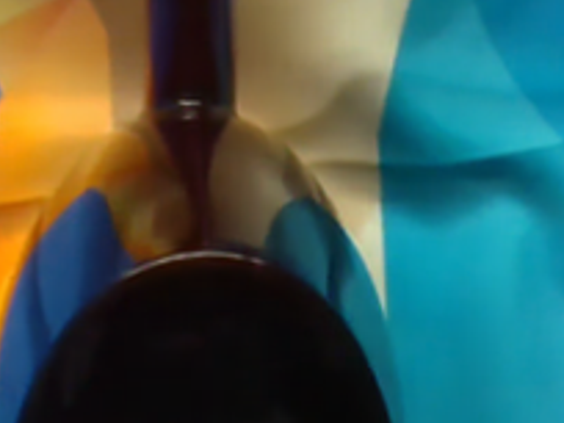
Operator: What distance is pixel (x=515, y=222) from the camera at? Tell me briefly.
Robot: Pixel (x=515, y=222) appears at a camera distance of 14.9in.
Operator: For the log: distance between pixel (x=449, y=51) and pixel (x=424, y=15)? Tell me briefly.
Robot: The straight-line distance between pixel (x=449, y=51) and pixel (x=424, y=15) is 0.5in.
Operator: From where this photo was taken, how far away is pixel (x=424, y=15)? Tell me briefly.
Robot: The camera sees pixel (x=424, y=15) at a depth of 14.5in.
